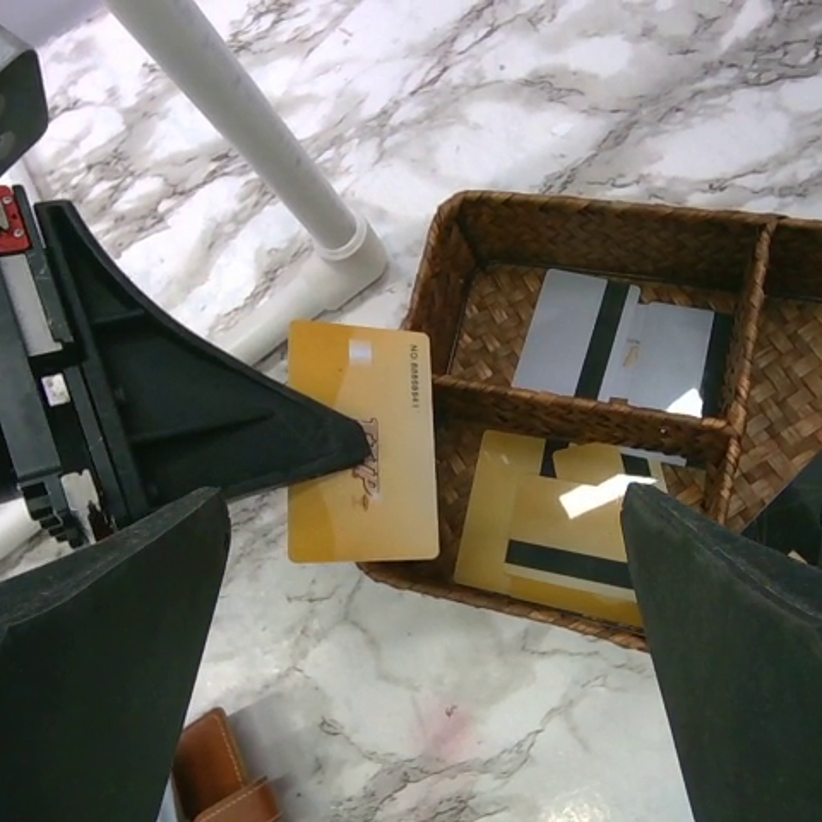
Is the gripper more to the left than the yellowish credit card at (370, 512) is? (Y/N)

N

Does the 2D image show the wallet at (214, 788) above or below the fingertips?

In the 2D image, the wallet at (214, 788) is below the fingertips.

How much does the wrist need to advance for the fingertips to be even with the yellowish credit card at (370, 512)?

Around 43 mm to go.

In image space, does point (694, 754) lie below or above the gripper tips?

Point (694, 754) appears below the gripper tips in the photo.

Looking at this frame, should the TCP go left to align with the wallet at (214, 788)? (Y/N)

Y

